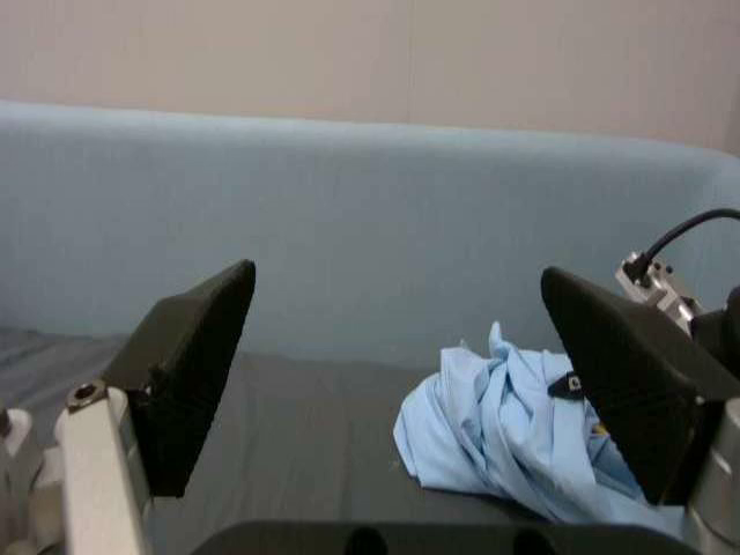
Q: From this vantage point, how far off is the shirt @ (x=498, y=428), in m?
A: Depth: 0.436 m.
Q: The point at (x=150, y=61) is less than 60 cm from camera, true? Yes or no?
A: No
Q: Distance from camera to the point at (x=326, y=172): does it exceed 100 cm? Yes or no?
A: No
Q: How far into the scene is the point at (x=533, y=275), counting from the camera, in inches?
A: Estimated at 29.9 in.
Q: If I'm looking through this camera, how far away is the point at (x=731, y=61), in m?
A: Looks like 0.801 m.
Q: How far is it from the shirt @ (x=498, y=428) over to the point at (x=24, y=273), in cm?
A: I'd say 99.6 cm.
